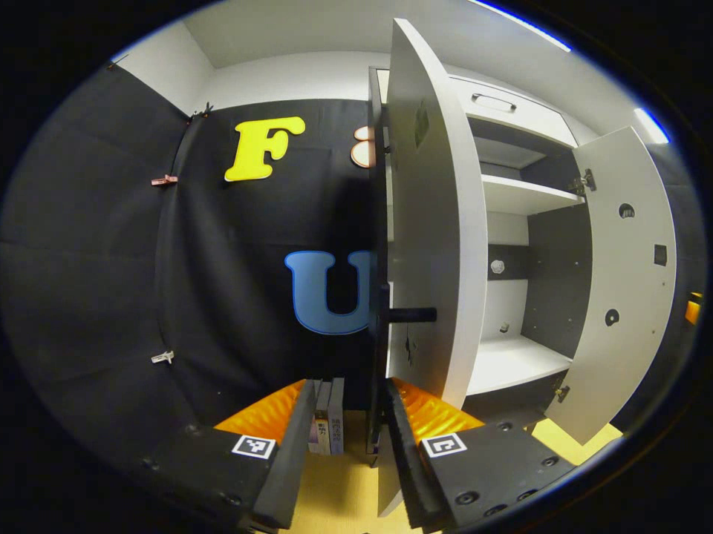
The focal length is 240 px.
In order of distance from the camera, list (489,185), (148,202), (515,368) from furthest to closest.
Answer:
(148,202) > (515,368) > (489,185)

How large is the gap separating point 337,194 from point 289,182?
174 mm

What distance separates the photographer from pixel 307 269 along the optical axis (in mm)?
753

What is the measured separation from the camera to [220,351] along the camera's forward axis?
2.405 ft

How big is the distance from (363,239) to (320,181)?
26.5cm

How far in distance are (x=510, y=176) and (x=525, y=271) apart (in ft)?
1.197

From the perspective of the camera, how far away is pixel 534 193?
1.285ft

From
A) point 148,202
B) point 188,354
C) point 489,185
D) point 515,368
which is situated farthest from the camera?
point 188,354

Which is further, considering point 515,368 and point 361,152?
point 361,152

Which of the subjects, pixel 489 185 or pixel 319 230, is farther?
pixel 319 230

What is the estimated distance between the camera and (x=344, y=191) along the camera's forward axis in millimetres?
746

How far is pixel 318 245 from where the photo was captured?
754 millimetres

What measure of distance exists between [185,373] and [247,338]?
34.2 cm

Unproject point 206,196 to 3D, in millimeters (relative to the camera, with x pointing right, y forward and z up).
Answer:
(-538, 697, 294)

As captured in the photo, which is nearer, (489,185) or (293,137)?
(489,185)

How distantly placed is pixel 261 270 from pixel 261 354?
35.4 centimetres

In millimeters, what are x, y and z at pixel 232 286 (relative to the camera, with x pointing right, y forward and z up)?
(-424, 731, -76)

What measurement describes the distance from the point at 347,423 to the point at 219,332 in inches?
22.25

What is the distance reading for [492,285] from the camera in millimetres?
649

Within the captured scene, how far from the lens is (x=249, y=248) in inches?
28.89

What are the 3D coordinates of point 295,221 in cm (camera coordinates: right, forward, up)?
(-19.9, 74.2, 17.0)

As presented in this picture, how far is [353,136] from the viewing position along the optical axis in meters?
0.738

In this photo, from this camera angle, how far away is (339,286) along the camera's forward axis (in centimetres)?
76.7
